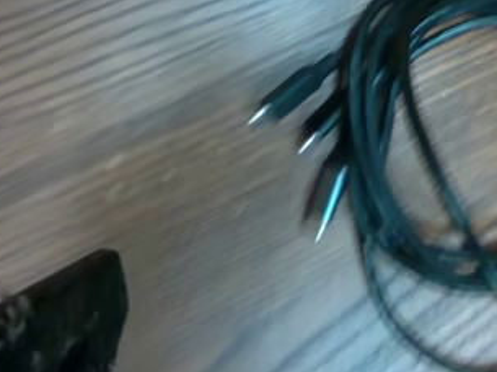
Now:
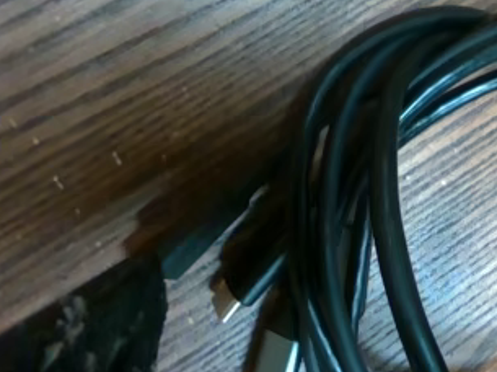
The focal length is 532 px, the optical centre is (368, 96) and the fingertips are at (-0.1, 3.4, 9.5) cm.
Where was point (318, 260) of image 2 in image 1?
[363, 107]
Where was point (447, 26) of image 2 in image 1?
out of view
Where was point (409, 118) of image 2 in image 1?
[423, 37]
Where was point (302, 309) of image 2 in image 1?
[350, 140]
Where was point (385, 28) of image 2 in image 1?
out of view
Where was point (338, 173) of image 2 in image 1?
[377, 59]
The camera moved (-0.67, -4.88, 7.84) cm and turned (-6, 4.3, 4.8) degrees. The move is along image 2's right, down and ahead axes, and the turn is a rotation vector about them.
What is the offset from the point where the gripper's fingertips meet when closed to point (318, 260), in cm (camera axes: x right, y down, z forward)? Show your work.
Same point in image 1: (363, 107)
Lens distortion: small
With the camera's turn undone = (363, 107) rotated by (6, -4.3, -4.8) degrees = (321, 53)
Shift in y = 53 - 260 = -207 px
Pixels from centre = 53 - 96 = -43 px
Depth = (focal length * move down - pixels from centre * move ahead) / shift = (532 * (-4.88) - (-43) * 7.84) / (-207) = (-2596.16 - (-337.12)) / (-207) = -2259.04 / (-207) = 10.9 cm
Right of the camera = (x - centre x) * depth / focal length = (318 - 368) * 10.9 / 532 = -1.0 cm
Down from the camera = (y - centre y) * depth / focal length = (260 - 96) * 10.9 / 532 = 3.4 cm
Offset = (right, down, depth) - fingertips = (-1.0, 3.4, 10.9) - (-0.1, 3.4, 9.5) = (-0.9, 0.0, 1.4) cm
Between the fingers? maybe
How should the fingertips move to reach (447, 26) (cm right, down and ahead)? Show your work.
Same point in image 1: out of view, so can't triangulate
Depth by eye: about 12.8 cm
Right of the camera = (x - centre x) * depth / focal length = (447 - 368) * 12.8 / 532 = 1.9 cm
Down from the camera = (y - centre y) * depth / focal length = (26 - 96) * 12.8 / 532 = -1.7 cm
Offset = (right, down, depth) - fingertips = (1.9, -1.7, 12.8) - (-0.1, 3.4, 9.5) = (2.0, -5.1, 3.3) cm
Between the fingers? no
